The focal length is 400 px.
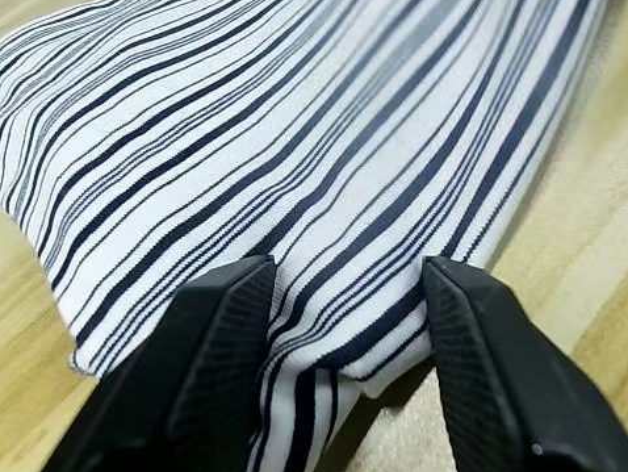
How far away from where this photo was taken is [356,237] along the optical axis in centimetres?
10.8

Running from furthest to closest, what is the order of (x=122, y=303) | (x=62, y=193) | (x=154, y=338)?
(x=62, y=193) > (x=122, y=303) > (x=154, y=338)

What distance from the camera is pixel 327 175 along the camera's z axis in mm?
122

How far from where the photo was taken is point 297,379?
8.7 cm

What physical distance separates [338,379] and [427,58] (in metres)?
0.120

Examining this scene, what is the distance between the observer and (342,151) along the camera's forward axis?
0.126 metres

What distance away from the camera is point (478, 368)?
58mm

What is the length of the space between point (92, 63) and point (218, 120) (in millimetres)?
87

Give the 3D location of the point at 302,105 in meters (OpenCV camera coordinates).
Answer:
(-0.004, -0.046, 0.142)

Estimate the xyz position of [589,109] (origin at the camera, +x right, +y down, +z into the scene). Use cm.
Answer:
(9.3, -4.3, 12.6)

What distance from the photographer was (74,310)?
12.8cm

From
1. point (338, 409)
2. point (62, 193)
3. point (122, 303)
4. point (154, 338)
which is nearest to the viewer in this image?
point (154, 338)

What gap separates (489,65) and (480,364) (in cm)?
11.7

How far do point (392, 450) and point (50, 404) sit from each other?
0.096m

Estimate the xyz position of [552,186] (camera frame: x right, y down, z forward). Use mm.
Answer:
(75, -16, 118)

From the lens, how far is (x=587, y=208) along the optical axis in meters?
0.111

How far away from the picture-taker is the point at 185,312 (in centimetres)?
7.0

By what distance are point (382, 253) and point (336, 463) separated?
0.053 metres

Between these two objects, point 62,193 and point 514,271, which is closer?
point 514,271

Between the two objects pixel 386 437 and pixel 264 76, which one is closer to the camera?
pixel 386 437

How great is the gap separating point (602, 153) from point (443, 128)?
0.169ft

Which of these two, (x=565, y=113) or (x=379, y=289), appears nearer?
(x=379, y=289)

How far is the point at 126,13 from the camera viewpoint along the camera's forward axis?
0.209m
